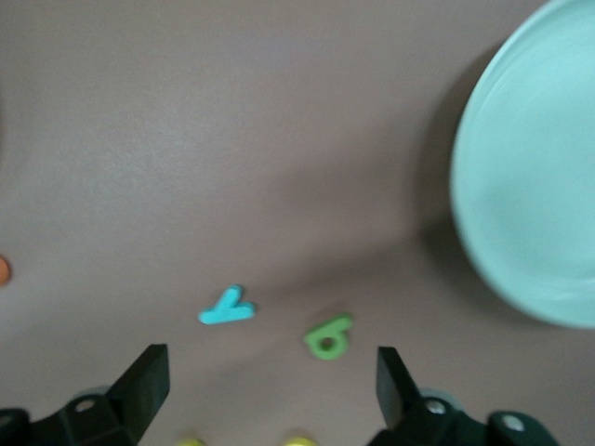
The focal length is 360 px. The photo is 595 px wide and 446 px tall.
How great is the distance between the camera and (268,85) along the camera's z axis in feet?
0.720

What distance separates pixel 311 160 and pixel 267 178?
0.101ft

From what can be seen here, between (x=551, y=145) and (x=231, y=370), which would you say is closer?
(x=551, y=145)

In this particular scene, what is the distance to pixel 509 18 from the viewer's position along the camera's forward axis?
8.28 inches

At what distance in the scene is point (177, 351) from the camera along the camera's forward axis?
254 mm

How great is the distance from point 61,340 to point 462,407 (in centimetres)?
29.3

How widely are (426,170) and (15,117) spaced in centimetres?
26.1

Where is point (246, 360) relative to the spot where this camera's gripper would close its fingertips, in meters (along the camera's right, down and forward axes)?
(-0.027, 0.037, 0.091)

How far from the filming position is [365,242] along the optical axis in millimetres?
237

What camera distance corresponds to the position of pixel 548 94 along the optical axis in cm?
21.3

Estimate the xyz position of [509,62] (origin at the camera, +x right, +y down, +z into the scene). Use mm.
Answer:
(119, -92, 202)

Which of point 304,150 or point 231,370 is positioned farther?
point 231,370

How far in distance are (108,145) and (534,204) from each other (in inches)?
10.73

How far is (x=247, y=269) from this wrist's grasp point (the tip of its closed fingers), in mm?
87

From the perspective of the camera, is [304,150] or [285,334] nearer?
[304,150]

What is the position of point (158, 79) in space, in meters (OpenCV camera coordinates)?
(-0.087, -0.089, 0.219)

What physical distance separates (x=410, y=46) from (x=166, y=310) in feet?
0.761

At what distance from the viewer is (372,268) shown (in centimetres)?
24.1

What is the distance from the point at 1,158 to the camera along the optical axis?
0.753ft

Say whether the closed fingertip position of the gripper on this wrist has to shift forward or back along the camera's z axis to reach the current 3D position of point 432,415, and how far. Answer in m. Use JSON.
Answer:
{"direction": "back", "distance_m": 0.063}

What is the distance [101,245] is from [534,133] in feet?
0.936

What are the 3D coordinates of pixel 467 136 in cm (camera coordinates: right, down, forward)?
(9.5, -5.0, 20.4)

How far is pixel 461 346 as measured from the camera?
0.251m

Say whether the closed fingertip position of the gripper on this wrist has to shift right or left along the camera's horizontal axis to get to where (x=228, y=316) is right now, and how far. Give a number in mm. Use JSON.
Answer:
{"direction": "left", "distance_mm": 37}

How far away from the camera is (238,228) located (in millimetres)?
237
